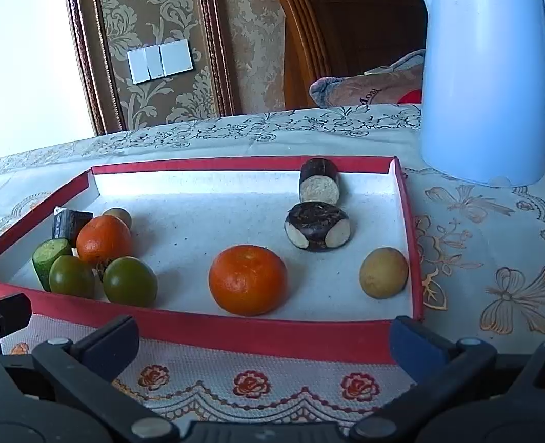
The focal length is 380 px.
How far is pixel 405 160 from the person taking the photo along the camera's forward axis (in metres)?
0.39

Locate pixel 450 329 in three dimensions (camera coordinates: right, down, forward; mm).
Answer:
(99, 59, 189)

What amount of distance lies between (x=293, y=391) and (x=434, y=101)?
30.9 cm

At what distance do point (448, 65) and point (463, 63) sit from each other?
1.6 centimetres

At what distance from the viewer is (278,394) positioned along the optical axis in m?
0.17

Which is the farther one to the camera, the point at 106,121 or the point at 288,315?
the point at 106,121

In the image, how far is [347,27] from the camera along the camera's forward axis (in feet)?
3.94

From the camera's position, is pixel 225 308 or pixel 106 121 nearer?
pixel 225 308

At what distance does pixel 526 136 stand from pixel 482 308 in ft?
0.68

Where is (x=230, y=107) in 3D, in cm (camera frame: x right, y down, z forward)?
(-12.4, -33.9, 110.5)

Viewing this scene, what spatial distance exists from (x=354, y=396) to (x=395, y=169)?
0.662 ft

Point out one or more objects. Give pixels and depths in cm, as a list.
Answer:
- tablecloth (531, 259): 22.2 cm

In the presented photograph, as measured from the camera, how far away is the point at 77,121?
0.86m

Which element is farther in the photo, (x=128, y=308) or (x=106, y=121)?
(x=106, y=121)

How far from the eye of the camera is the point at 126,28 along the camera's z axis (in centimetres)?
83.1

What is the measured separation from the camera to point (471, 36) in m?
0.28

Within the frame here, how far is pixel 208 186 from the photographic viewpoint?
0.36 m

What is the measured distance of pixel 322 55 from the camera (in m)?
1.14
